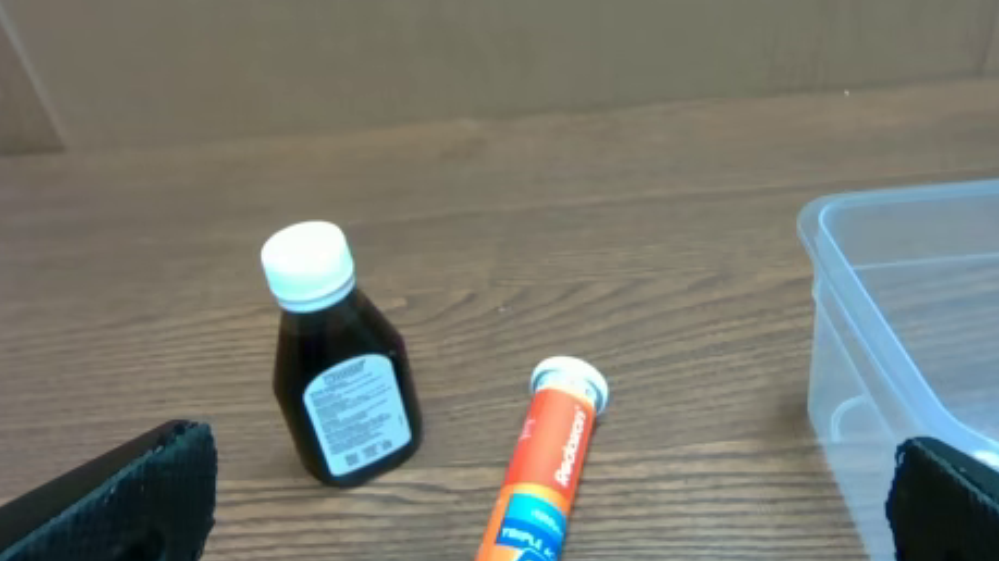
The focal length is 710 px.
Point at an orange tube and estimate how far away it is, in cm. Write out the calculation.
Position in the image: (527, 529)
Endpoints: (507, 476), (573, 497)
Size in pixels = sqrt((573 - 507)^2 + (497 - 476)^2) = 69 px
Actual size ≈ 2.5 cm
Distance = focal length * actual size / size in pixels = 710 * 2.5 / 69 = 25.7 cm
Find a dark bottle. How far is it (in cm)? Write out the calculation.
Position in the image: (342, 375)
Endpoints: (275, 367), (399, 336)
Size in pixels = sqrt((399 - 275)^2 + (367 - 336)^2) = 128 px
Actual size ≈ 4.7 cm
Distance = focal length * actual size / size in pixels = 710 * 4.7 / 128 = 26.1 cm
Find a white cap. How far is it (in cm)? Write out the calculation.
Position in the image: (310, 266)
Endpoints: (294, 224), (322, 306)
Size in pixels = sqrt((322 - 294)^2 + (306 - 224)^2) = 87 px
Actual size ≈ 3.3 cm
Distance = focal length * actual size / size in pixels = 710 * 3.3 / 87 = 26.9 cm
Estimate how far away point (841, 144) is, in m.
0.520
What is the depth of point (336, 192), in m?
0.521
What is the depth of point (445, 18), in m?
0.570
